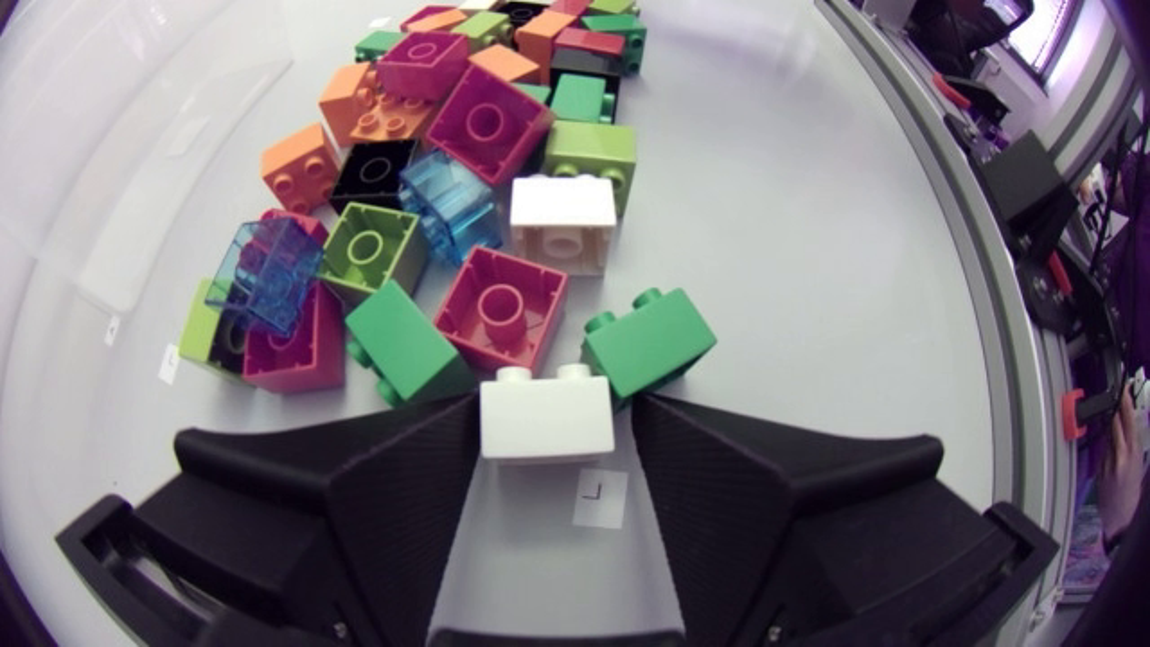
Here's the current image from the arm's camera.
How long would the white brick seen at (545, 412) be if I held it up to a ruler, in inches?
1.2 inches
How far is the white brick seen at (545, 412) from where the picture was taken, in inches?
3.7 inches
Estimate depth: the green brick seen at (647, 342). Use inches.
4.1 inches
